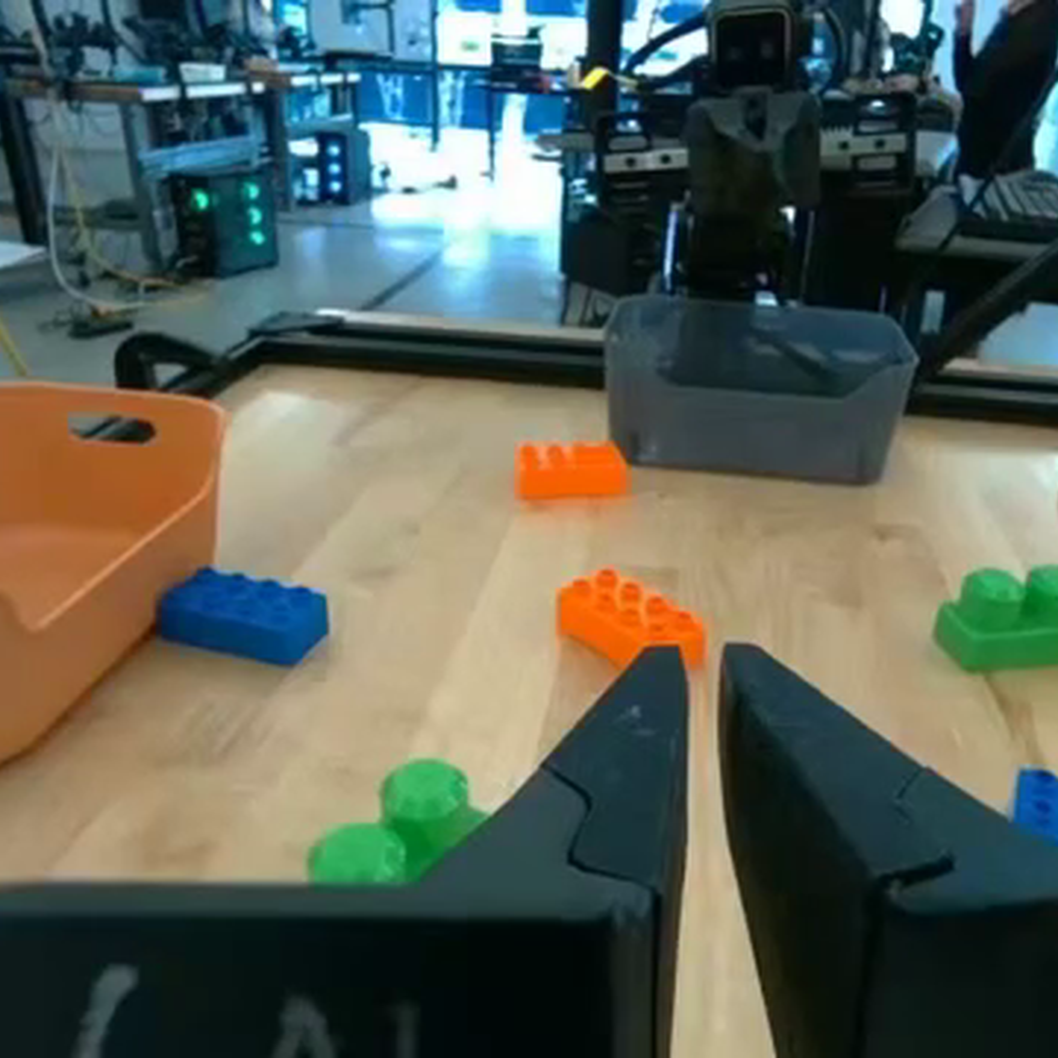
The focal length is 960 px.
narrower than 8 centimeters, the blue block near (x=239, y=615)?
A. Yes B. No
A
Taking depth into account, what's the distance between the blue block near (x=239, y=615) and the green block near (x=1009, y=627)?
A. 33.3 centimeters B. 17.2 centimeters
A
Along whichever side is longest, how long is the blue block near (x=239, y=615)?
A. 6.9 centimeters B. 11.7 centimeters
A
